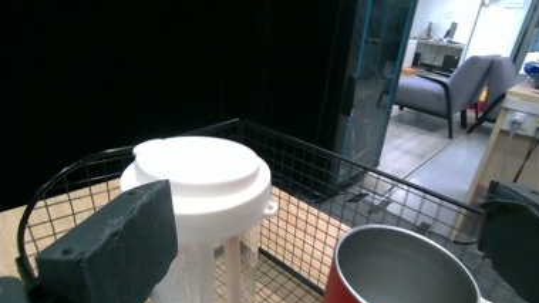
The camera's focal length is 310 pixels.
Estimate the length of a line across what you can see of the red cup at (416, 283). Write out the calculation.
Actual span ≈ 8.8 cm
Endpoints: (327, 283), (475, 283)
Span in the image = 475 - 327 = 148 px
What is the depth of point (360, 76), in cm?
150.1
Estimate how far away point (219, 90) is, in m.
1.360
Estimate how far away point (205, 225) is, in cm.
15.3
